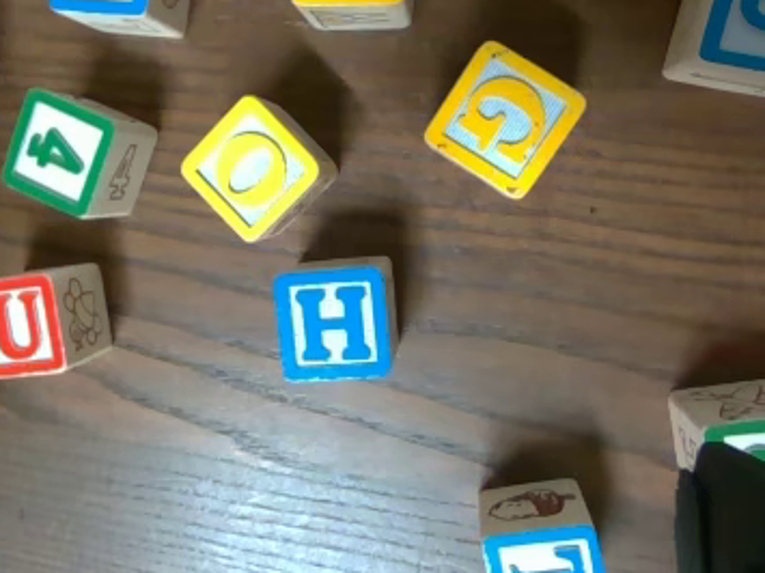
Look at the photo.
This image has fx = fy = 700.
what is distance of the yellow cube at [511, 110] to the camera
0.18 meters
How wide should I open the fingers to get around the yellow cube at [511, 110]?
0.03 meters
